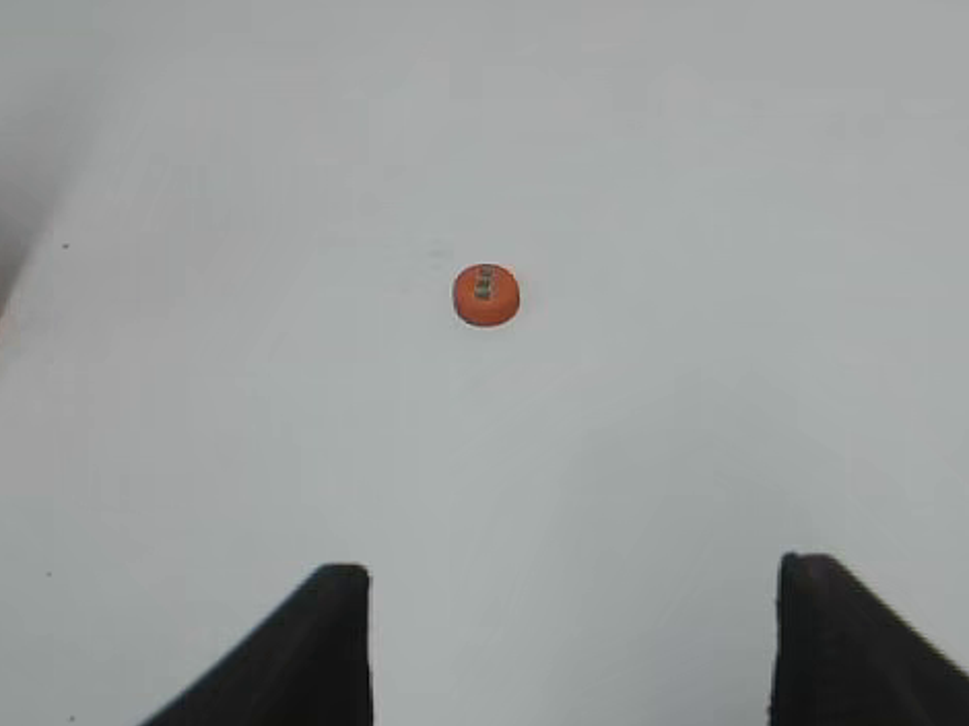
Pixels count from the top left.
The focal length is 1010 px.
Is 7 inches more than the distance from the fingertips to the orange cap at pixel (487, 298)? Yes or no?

no

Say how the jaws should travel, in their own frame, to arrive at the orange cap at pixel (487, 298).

1.2 inches left, 2.0 inches down, 11.8 inches forward

